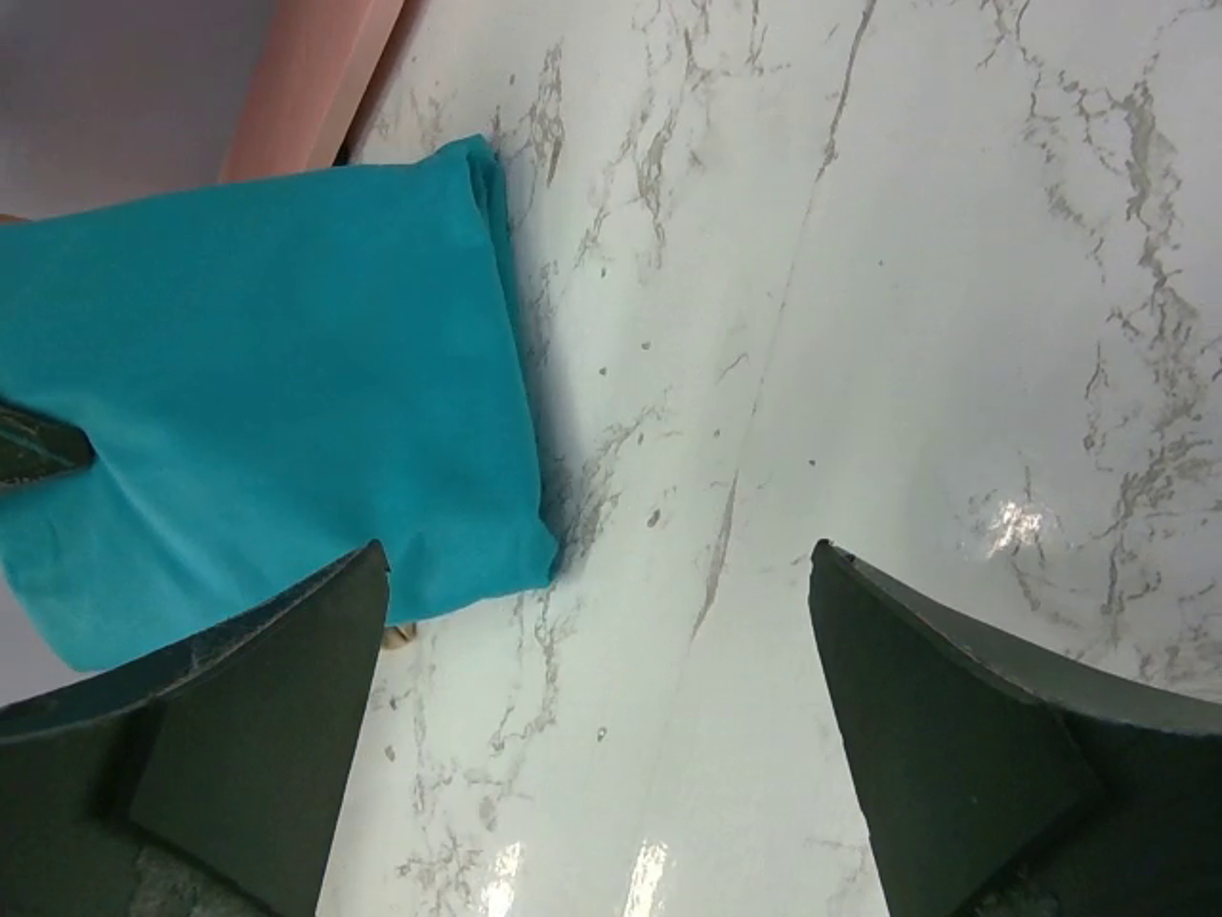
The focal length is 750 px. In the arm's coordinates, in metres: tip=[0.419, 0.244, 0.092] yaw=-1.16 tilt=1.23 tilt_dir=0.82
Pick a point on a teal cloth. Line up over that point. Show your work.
Teal cloth: pixel (281, 354)
Going straight down, the gripper lands at: (814, 571)
Error right in the picture ≈ -0.170 m
Error up in the picture ≈ 0.084 m
Picture right, in the arm's axes = (cos(yaw), sin(yaw)) = (cos(-1.16), sin(-1.16)) = (0.399, -0.917)
Picture up, in the arm's axes = (-sin(yaw), cos(yaw)) = (0.917, 0.399)
Move = error right * picture right + error up * picture up = -0.170 * (0.399, -0.917) + 0.084 * (0.917, 0.399) = (0.009, 0.189) m
Goal = tip + move = (0.419, 0.244) + (0.009, 0.189) = (0.428, 0.433) m
Length of the move = sqrt(0.009^2 + 0.189^2) = 0.189 m
Lined up to begin with (within 0.02 m)? 0.189 >= 0.02, so no
